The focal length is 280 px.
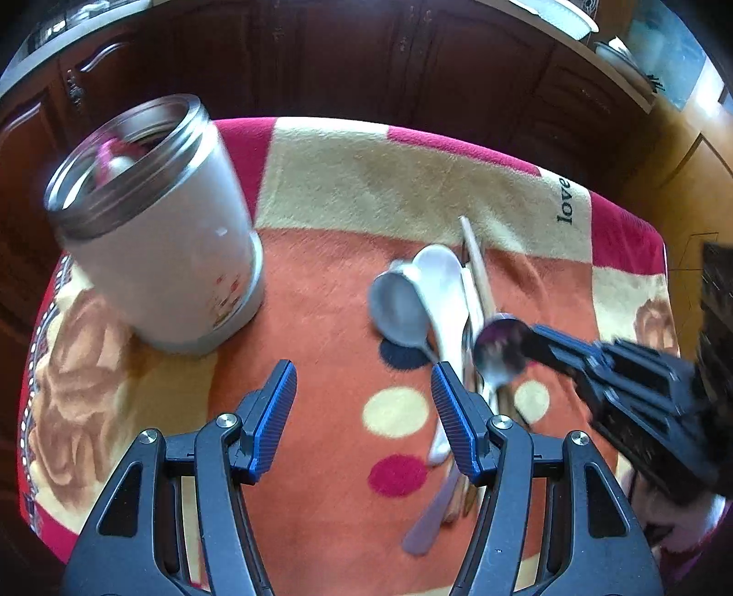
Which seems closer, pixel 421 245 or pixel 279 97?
pixel 421 245

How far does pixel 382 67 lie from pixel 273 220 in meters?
0.749

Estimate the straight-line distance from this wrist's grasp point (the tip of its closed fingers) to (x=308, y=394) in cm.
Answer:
4.9

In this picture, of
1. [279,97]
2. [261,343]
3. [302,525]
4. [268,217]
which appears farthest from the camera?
[279,97]

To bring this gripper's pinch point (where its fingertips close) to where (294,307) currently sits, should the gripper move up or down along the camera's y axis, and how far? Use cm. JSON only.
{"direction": "up", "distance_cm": 3.0}

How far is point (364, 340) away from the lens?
0.596ft

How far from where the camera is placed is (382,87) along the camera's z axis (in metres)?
0.677

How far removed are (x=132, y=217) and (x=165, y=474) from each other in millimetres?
84

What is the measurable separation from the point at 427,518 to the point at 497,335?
12.1cm

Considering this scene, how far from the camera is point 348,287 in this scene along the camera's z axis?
19.8 centimetres

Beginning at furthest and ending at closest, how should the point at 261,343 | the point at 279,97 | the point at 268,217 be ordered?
the point at 279,97, the point at 268,217, the point at 261,343

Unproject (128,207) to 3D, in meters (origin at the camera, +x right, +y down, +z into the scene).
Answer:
(-0.081, -0.032, 0.068)

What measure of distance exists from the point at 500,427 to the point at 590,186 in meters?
1.301

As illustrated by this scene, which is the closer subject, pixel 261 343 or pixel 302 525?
pixel 302 525

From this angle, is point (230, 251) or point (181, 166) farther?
point (230, 251)

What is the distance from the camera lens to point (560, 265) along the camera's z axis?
9.06 inches

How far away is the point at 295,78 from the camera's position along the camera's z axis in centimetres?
64.8

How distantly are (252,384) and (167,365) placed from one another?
0.206 feet

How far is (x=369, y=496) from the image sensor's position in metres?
0.137

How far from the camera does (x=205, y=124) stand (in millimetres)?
90

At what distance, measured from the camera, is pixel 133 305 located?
0.103m

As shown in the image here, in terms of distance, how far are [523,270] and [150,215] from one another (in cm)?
26.0

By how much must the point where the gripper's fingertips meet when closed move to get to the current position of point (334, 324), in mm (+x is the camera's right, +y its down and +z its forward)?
(-18, -19, 54)

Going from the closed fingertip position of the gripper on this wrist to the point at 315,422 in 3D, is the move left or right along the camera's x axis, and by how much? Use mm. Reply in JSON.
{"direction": "left", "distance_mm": 27}

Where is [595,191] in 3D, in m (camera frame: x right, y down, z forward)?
(1.007, -0.470, 0.846)

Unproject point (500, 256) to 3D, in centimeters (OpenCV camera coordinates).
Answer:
(11.9, -3.8, 22.3)

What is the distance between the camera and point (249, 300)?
162mm
